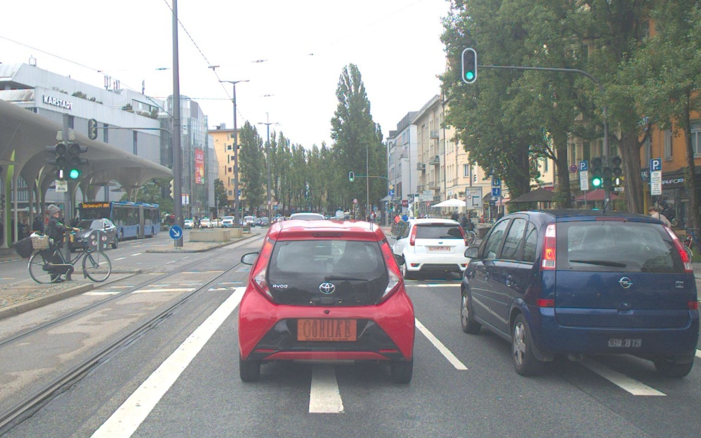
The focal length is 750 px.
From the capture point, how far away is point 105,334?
30.9 ft

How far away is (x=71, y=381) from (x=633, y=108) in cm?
1873

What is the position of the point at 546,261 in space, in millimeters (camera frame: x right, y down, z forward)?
(1823, 382, 7050)

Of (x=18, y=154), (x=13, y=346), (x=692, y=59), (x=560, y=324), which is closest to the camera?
(x=560, y=324)

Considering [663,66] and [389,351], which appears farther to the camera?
[663,66]

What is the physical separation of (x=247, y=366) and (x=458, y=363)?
8.06 feet

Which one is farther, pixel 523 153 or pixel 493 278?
pixel 523 153

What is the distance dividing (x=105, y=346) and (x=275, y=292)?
3170mm

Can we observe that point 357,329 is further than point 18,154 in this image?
No

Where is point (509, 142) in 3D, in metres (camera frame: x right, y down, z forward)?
(8.24, -3.79, 39.24)

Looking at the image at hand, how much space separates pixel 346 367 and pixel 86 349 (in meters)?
3.45

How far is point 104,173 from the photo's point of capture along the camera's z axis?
2806 inches

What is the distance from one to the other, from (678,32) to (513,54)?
1971 cm

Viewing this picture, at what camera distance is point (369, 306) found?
648 centimetres

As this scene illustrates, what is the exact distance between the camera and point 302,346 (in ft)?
21.3

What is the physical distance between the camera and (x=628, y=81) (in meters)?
21.3

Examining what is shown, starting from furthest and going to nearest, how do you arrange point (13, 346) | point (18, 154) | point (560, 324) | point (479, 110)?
point (18, 154) → point (479, 110) → point (13, 346) → point (560, 324)

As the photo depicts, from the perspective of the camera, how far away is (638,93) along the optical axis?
1912cm

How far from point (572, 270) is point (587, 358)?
812 mm

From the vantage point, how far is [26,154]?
149 feet

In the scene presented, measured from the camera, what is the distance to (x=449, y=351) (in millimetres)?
8573

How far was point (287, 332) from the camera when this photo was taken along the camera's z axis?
6327 mm

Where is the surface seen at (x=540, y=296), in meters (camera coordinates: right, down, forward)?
(1.79, 0.70, 7.14)
